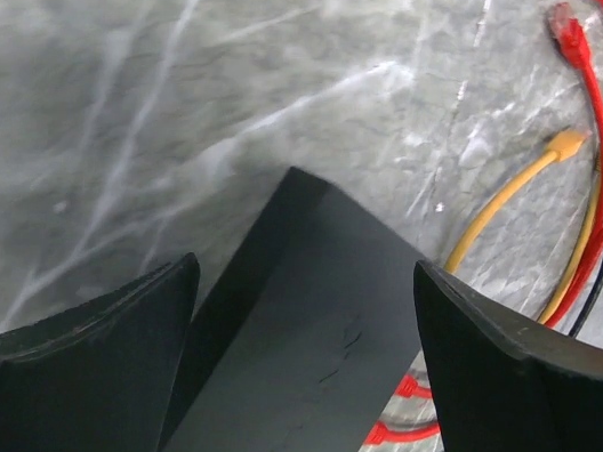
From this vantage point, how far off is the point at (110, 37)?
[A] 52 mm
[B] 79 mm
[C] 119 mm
[C]
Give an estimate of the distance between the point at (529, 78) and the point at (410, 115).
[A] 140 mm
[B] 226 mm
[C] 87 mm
[C]
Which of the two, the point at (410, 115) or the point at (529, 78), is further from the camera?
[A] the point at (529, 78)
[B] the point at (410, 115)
[A]
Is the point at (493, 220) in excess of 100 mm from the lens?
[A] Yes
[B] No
[A]
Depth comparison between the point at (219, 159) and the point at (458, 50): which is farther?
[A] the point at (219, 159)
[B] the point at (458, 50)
[B]
